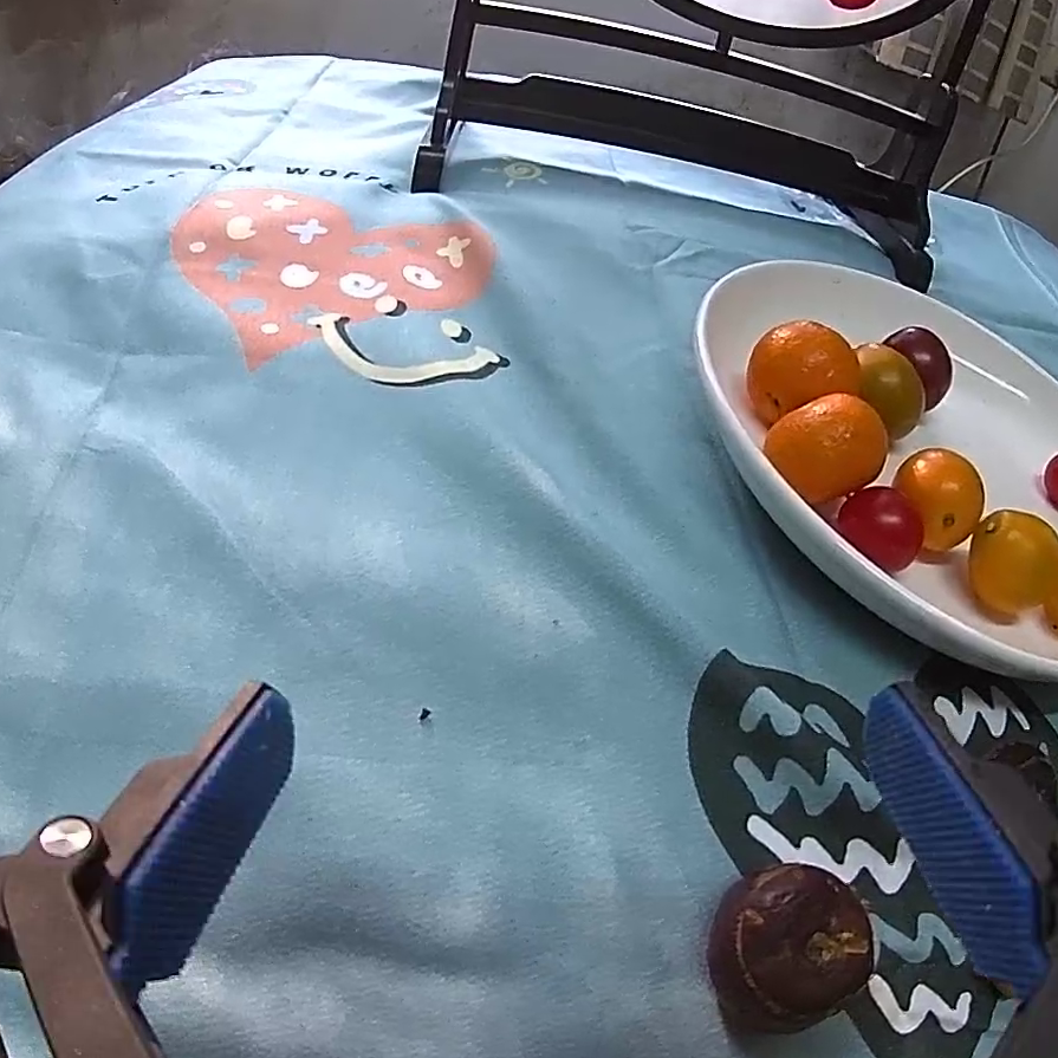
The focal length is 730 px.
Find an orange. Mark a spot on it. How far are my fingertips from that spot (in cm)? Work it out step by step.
Where the fingertips would meet: pixel (574, 671), depth ≈ 13.1 cm
Orange: pixel (828, 449), depth ≈ 23.1 cm
Forward = object depth − fingertip depth = 23.1 − 13.1 = 10.0 cm
Right of the fingertips ≈ 8.4 cm
Down from the fingertips ≈ -4.5 cm
Straight-line distance = √(forward² + right² + down²) = √(10.0² + 8.4² + (-4.5)²) = 13.8 cm
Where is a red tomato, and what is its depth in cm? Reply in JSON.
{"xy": [881, 524], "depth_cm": 22.5}
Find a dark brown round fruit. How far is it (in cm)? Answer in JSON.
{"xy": [789, 940], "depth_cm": 13.4}
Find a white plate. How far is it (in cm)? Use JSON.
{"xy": [1005, 411], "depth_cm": 34.8}
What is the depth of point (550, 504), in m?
0.233
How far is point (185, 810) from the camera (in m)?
0.074
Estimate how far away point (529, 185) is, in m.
0.421
